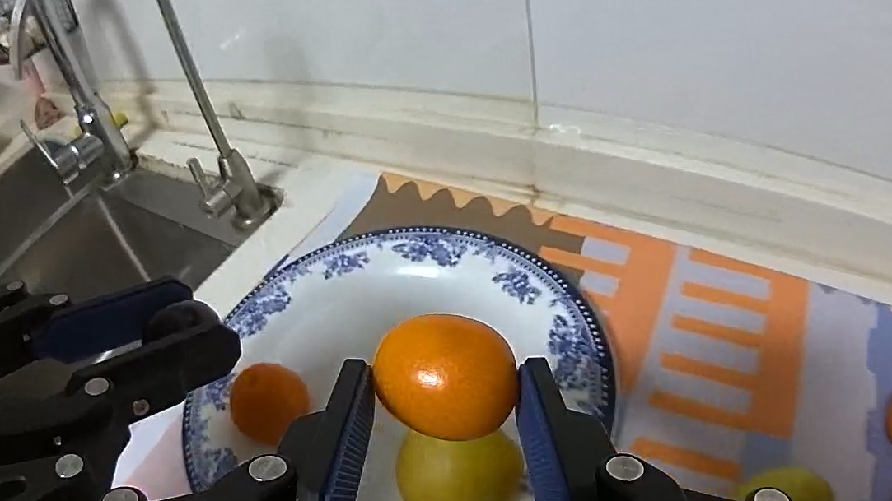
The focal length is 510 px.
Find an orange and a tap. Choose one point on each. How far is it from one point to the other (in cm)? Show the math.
Orange: at (443, 373), depth ≈ 11.2 cm
Tap: at (232, 187), depth ≈ 37.8 cm
Gap across the image ≈ 18.2 cm
Depth gap = 37.8 − 11.2 = 26.6 cm
Straight-line distance = √(gap across the image² + depth gap²) = √(18.2² + 26.6²) = 32.2 cm
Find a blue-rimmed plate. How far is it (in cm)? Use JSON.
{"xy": [329, 307], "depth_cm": 28.7}
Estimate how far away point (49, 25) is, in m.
0.388
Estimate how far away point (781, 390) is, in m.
0.203
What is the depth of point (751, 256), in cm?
26.8
